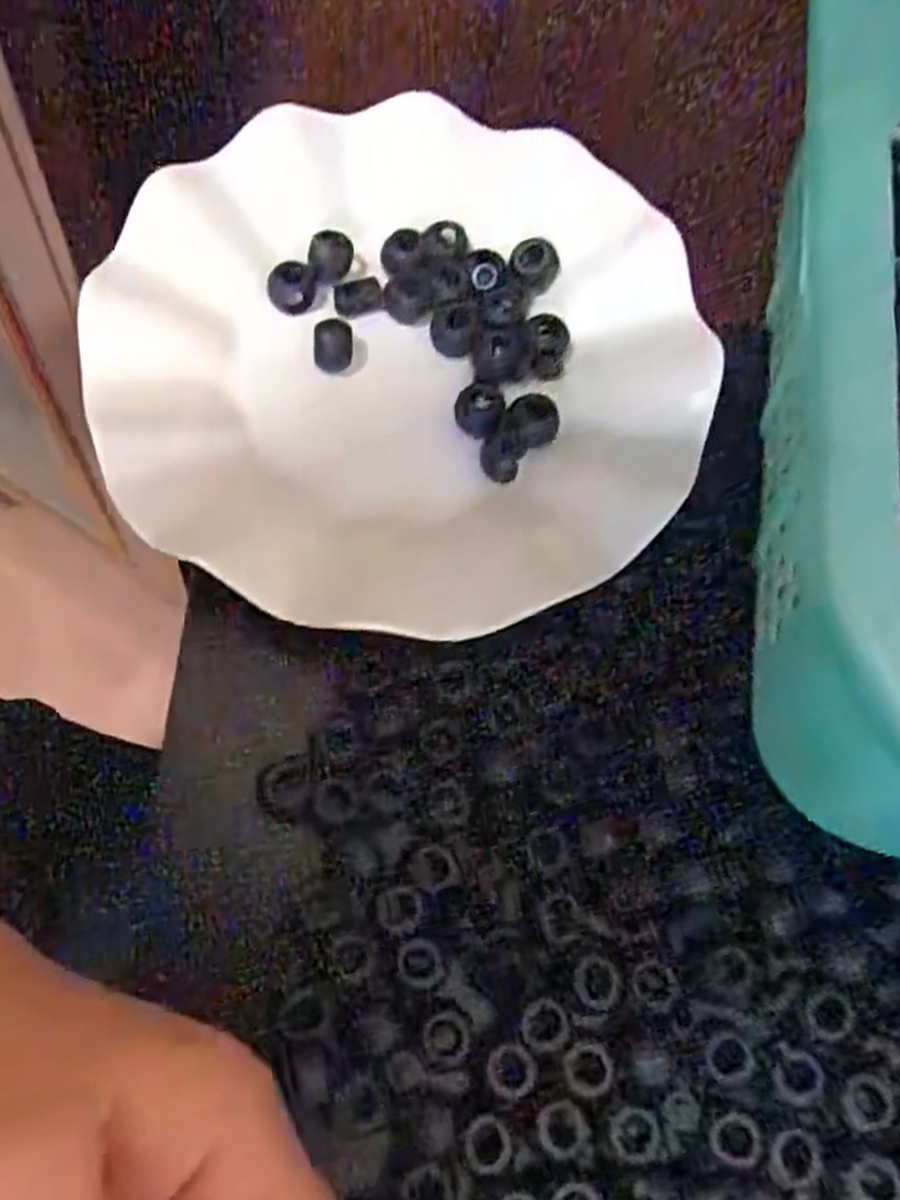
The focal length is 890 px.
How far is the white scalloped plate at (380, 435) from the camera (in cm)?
28.1
